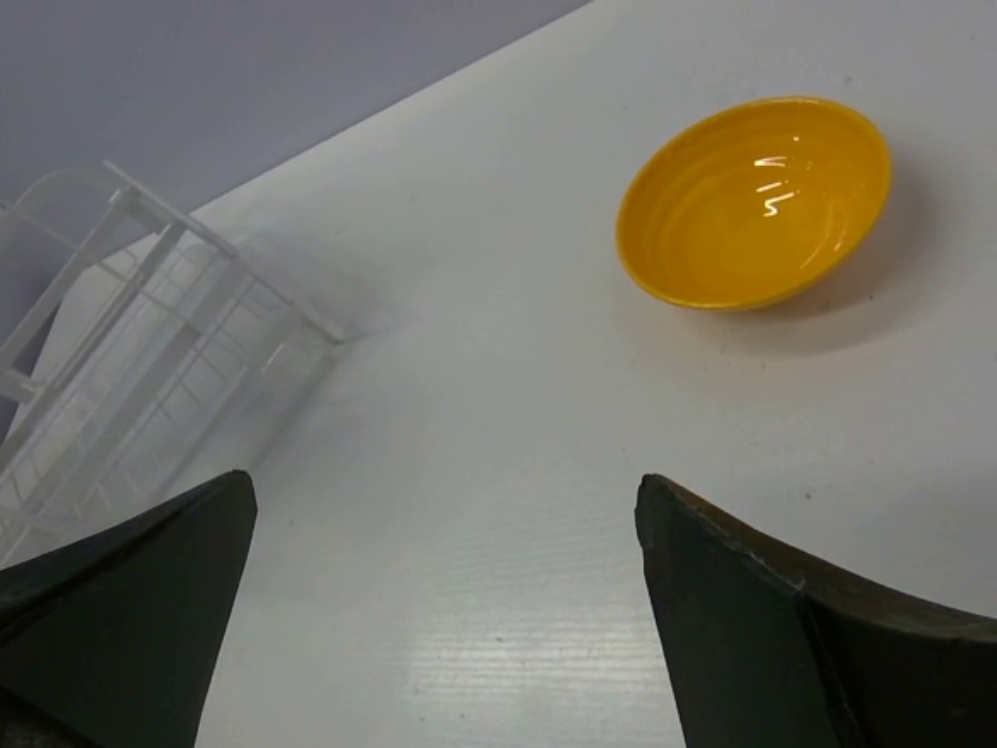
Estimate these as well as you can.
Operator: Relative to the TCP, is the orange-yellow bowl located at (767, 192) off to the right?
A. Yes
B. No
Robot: A.
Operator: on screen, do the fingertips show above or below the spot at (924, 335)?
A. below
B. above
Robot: A.
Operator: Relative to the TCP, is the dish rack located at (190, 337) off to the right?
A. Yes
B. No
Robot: B.
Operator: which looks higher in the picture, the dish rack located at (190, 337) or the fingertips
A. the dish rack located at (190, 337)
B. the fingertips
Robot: A.
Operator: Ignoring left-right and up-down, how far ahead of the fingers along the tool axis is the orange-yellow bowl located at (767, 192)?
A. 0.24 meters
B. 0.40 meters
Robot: A.
